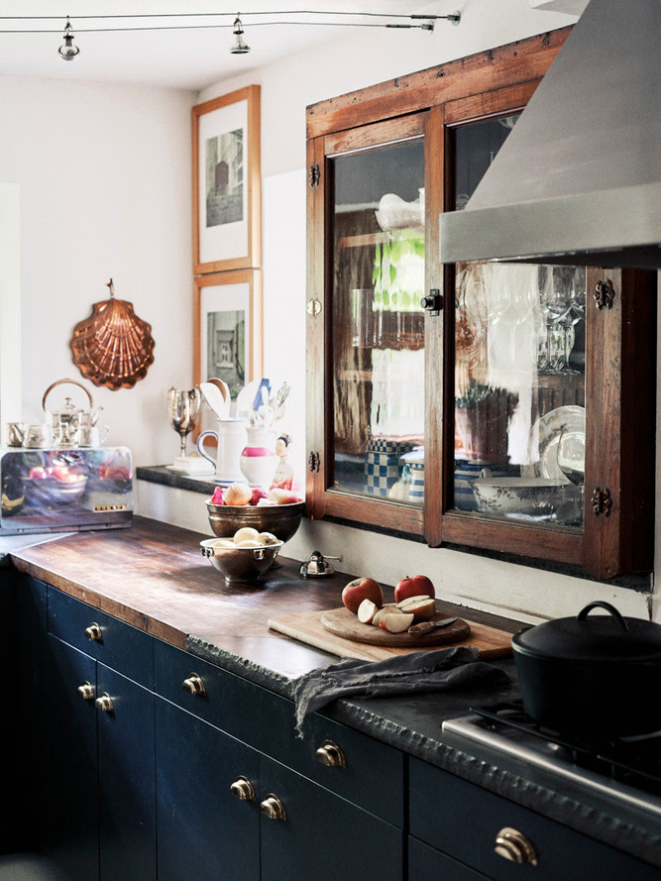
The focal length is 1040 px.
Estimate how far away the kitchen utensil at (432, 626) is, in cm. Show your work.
Edge pixels: (407, 630), (455, 621)
True span ≈ 10.0 cm
Apparent span = √((455 - 407)² + (630 - 621)²) = 49 px
Depth = focal length · true span / apparent span = 1040 · 10.0 / 49 = 212.2 cm
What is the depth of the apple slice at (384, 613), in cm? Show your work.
Edge pixels: (372, 624), (399, 608)
True span ≈ 6.7 cm
Apparent span = √((399 - 372)² + (624 - 608)²) = 31 px
Depth = focal length · true span / apparent span = 1040 · 6.7 / 31 = 224.8 cm
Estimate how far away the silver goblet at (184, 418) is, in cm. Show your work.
Edge pixels: (184, 390), (184, 456)
True span ≈ 25.5 cm
Apparent span = 456 - 390 = 66 px
Depth = focal length · true span / apparent span = 1040 · 25.5 / 66 = 401.8 cm
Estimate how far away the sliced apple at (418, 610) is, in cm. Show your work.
Edge pixels: (397, 607), (435, 607)
True span ≈ 8.2 cm
Apparent span = 435 - 397 = 38 px
Depth = focal length · true span / apparent span = 1040 · 8.2 / 38 = 224.4 cm
